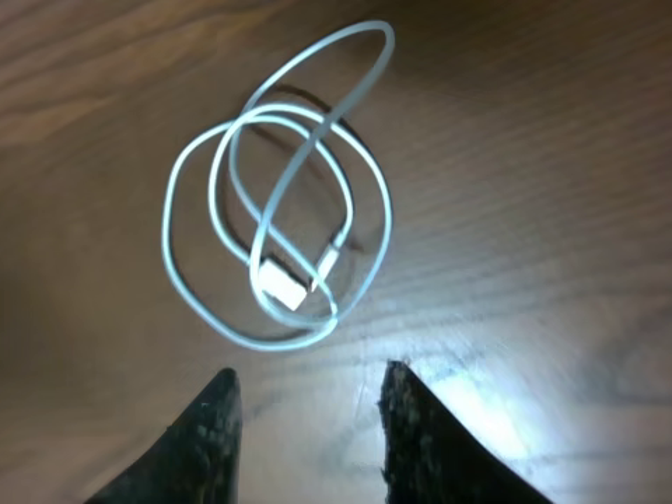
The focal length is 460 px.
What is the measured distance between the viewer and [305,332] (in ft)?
0.776

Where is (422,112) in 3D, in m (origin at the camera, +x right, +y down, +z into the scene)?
(0.037, -0.061, 0.203)

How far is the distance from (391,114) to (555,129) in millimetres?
68

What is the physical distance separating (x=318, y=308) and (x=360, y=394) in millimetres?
51

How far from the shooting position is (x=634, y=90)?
0.187 meters

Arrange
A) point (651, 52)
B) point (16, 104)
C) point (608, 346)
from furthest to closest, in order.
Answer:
point (16, 104) > point (608, 346) > point (651, 52)

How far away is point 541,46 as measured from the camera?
0.189m

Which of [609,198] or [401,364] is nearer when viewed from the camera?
[609,198]

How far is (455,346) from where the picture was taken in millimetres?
224

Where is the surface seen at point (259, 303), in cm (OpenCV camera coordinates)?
(-4.0, 2.7, 23.7)

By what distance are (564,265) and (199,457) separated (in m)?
0.187

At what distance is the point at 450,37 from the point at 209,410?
18.1 centimetres

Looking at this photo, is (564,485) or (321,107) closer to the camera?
(321,107)

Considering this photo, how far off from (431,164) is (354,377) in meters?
0.113

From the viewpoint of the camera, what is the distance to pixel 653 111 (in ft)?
0.615

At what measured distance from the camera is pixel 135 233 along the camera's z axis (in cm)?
24.2

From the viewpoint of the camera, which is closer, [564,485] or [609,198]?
[609,198]

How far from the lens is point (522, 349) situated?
0.218 m

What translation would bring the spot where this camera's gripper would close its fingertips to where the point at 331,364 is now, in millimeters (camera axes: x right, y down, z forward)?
(4, 24, 143)

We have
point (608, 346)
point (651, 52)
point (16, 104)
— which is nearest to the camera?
point (651, 52)

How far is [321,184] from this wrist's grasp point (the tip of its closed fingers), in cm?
14.0

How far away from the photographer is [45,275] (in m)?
0.259

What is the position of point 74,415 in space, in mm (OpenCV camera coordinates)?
(-168, 105, 279)

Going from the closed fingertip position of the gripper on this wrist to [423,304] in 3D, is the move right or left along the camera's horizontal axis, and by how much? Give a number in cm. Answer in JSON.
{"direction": "right", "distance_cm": 4.9}

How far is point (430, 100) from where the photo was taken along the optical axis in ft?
0.659

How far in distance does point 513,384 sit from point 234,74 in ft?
0.653

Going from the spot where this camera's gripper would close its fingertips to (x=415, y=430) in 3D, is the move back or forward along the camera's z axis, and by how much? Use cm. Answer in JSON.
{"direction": "back", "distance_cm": 1.9}
